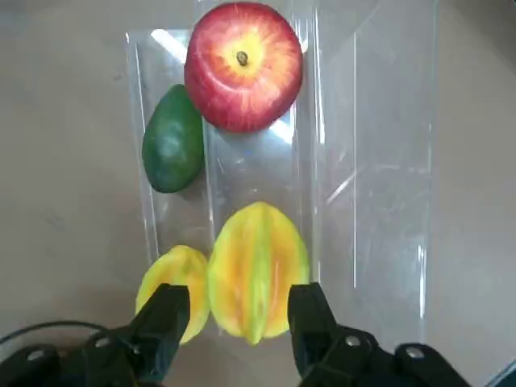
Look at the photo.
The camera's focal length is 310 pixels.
The green fruit seen at column 171, row 148: how wide (millimeters)? A rough figure will do. Answer in JSON.
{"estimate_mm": 51}

Which is nearer to the camera, would you say: the red apple seen at column 243, row 65 or the green fruit seen at column 171, row 148? Answer in JSON.
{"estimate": "red apple"}

Give an estimate of the overall length of the green fruit seen at column 171, row 148. Use millimeters. A rough figure will do. Answer in JSON.
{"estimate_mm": 93}

